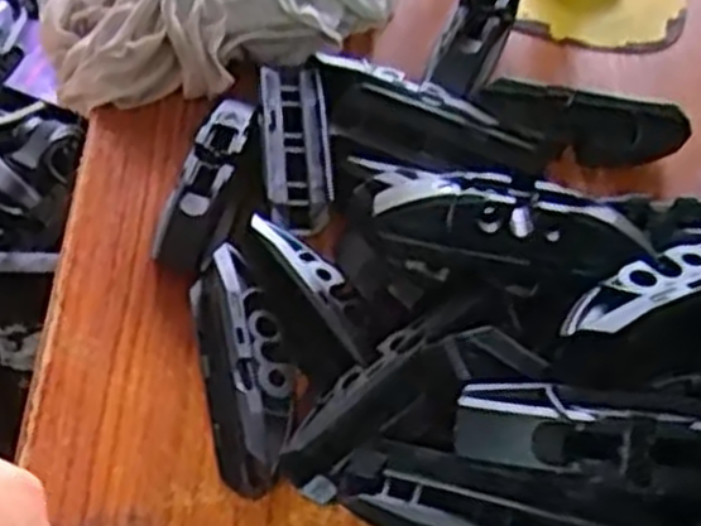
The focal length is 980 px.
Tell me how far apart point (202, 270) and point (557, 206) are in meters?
0.106

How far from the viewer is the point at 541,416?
0.218m

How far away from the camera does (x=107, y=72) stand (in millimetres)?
339

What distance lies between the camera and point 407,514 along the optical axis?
0.760 feet

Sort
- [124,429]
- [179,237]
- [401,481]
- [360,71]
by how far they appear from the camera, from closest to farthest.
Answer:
[401,481], [124,429], [179,237], [360,71]

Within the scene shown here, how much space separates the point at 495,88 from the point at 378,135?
0.046m

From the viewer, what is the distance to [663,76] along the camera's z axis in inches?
15.59

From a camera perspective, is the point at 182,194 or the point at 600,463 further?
the point at 182,194

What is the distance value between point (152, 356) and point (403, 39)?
18.3 centimetres

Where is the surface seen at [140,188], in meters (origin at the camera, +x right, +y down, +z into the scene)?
(-0.071, -0.025, 0.324)

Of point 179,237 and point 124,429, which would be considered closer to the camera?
point 124,429

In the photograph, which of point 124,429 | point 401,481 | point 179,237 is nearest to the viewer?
point 401,481

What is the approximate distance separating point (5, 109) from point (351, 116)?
525 millimetres

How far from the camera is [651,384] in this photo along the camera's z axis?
239 mm

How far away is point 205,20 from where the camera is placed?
1.123 feet

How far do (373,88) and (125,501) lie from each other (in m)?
0.160

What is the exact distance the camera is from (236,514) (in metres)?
0.259

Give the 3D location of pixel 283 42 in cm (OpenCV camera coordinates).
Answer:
(-2.4, -8.0, 35.1)

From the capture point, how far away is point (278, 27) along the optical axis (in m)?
0.350

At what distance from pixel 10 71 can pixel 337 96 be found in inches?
21.30

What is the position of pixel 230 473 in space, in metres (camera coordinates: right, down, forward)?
(-0.032, 0.057, 0.261)

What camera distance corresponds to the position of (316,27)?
1.163ft

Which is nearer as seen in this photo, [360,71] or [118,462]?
[118,462]
